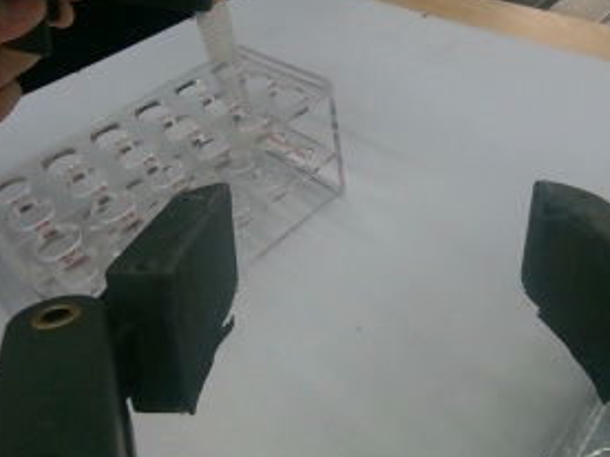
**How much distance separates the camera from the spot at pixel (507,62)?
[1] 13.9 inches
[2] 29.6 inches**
1

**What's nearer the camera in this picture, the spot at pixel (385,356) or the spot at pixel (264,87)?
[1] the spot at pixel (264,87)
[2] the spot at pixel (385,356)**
2

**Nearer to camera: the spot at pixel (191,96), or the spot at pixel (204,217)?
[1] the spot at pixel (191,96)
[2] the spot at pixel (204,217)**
2

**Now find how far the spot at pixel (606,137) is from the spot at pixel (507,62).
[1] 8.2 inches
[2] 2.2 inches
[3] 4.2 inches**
3

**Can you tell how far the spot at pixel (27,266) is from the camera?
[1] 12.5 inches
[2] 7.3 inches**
2

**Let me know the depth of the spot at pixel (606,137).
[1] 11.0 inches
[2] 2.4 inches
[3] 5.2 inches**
1

